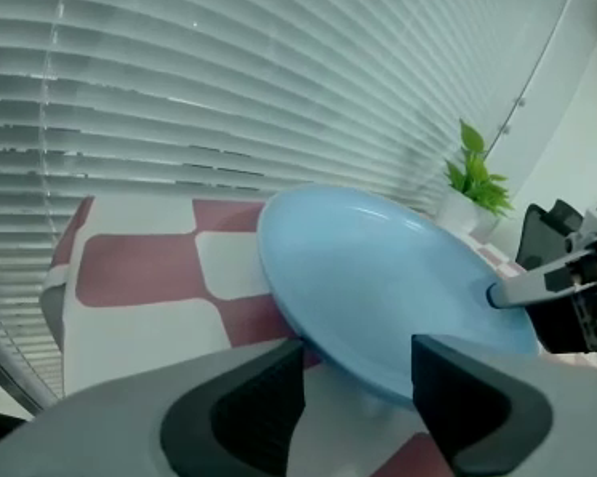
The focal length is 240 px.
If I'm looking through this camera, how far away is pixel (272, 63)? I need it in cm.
Looks like 23.0 cm.

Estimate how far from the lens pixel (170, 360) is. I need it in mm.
I'd say 127 mm.

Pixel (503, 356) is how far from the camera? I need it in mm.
Pixel (503, 356) sits about 65 mm away.

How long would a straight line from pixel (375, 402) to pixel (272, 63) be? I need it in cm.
About 32.2 cm, straight-line.

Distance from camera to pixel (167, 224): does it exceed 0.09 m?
yes

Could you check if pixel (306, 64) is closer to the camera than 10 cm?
no

